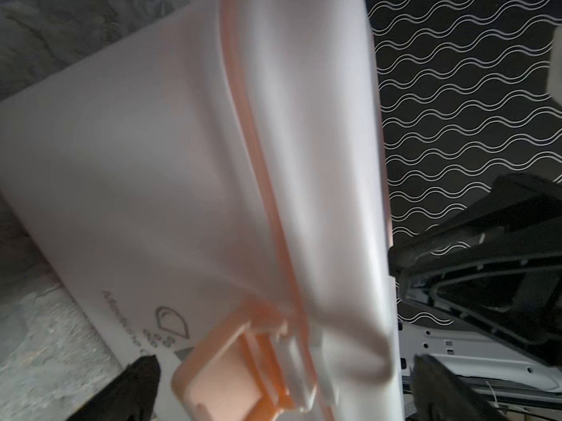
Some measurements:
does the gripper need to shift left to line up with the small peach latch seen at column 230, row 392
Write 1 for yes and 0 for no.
1
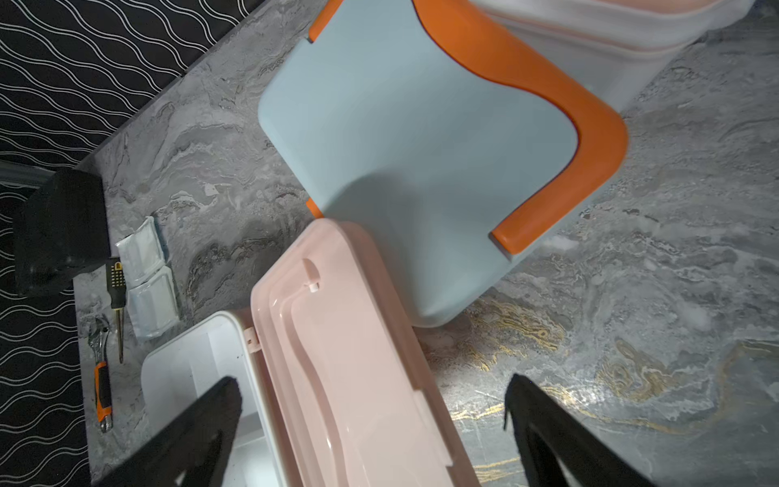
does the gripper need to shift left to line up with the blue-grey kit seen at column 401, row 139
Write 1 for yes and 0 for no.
0
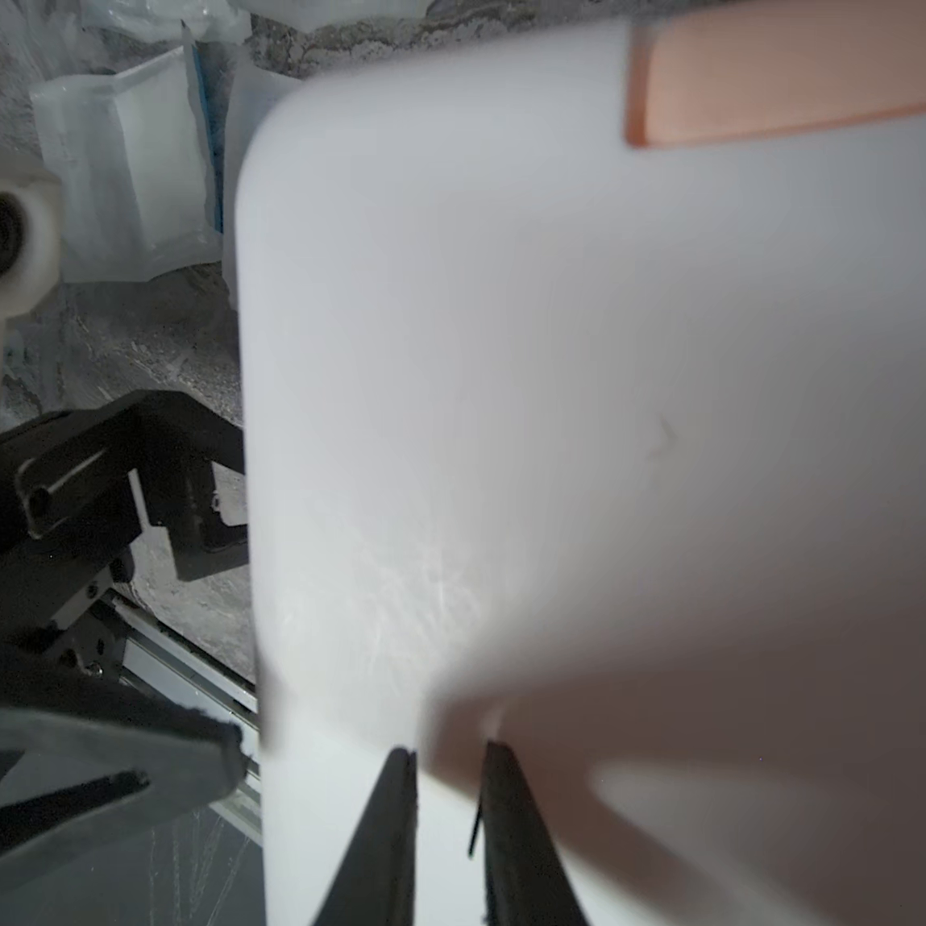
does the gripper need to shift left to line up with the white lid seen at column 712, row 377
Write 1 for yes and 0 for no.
0
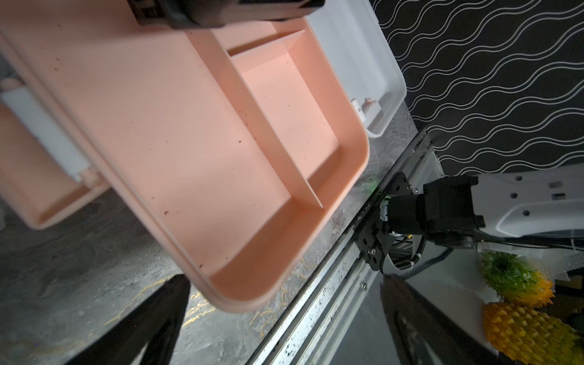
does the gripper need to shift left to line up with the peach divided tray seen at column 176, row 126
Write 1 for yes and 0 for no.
1
